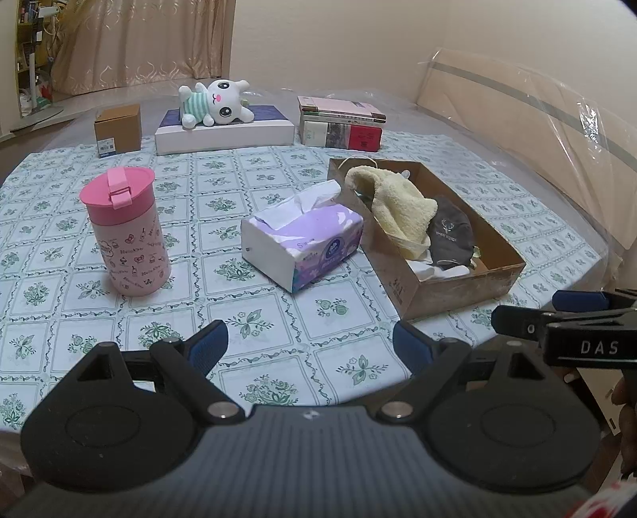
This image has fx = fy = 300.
**To line the purple tissue pack up horizontally with the pink tumbler in the image, which way should it not slide, left or right?**
Right

**To stop the dark grey mask from being pushed sideways into the pink tumbler, which side of the dark grey mask should a stopper go on, right or left, as the camera sees it?**
Left

**Treating the image as a 2D array with row 0 at the bottom, is the white plush bunny in a higher-numbered row than the dark grey mask?**
Yes

**Poking the purple tissue pack so it drifts toward the dark grey mask: right or left side, as the camera sees it?**
Left

**Which side edge of the image is the white plush bunny close to, right or left?**
Left

**Would the purple tissue pack lead if the purple tissue pack and the white plush bunny got reeled in toward the camera together?**
Yes

